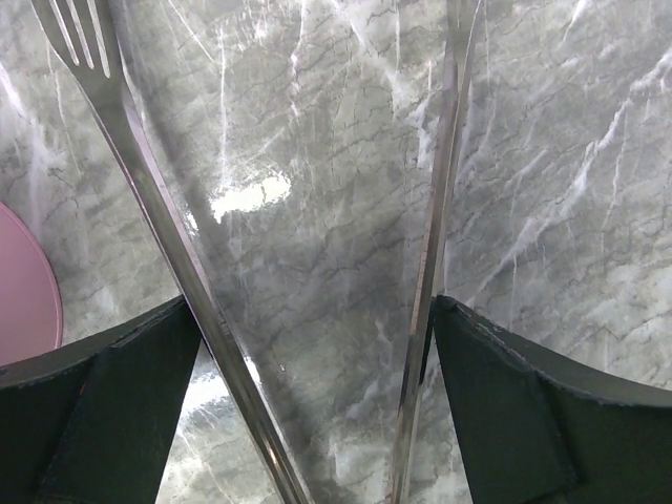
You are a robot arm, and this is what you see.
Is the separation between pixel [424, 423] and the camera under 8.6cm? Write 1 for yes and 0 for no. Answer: 0
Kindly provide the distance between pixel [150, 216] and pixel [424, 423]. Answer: 13.0cm
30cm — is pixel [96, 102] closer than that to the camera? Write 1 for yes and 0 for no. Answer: 1
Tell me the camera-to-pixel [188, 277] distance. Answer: 15.0cm
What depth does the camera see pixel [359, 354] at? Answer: 15.7cm
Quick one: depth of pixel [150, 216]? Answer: 14.7cm
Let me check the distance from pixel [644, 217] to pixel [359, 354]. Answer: 11.5cm
